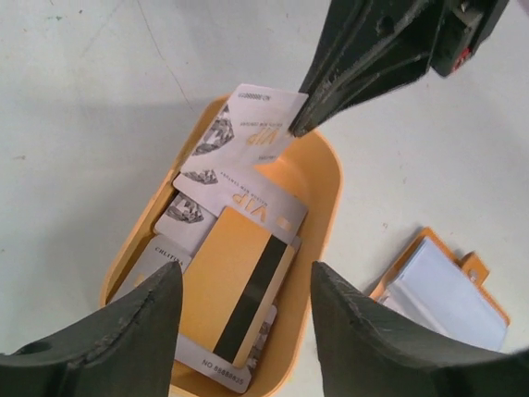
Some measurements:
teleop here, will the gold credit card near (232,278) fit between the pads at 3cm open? No
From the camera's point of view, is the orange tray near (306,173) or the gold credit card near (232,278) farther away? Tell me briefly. Probably the orange tray.
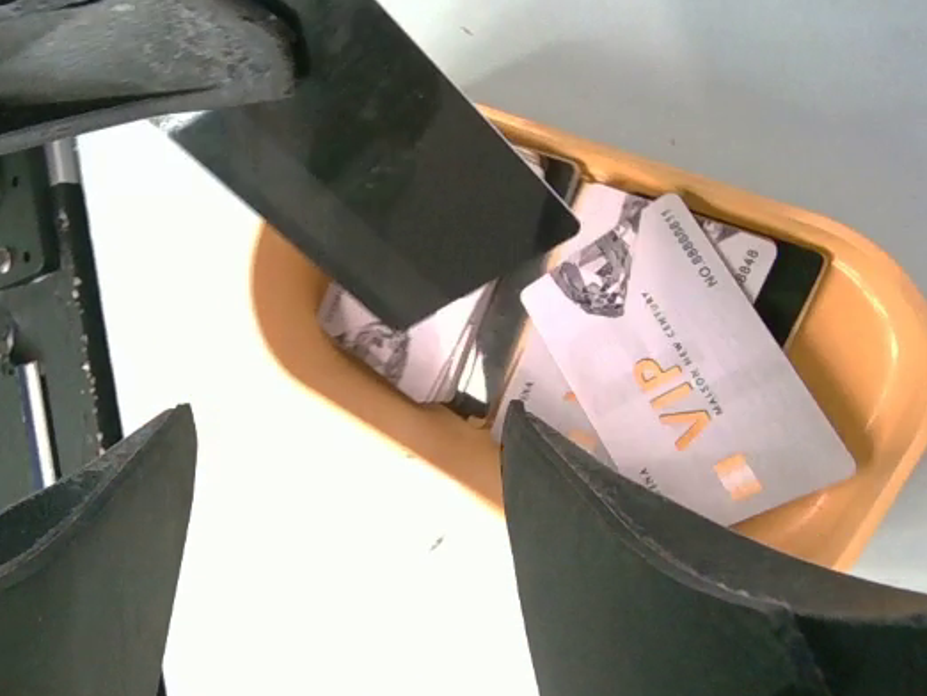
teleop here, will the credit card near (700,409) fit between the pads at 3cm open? No
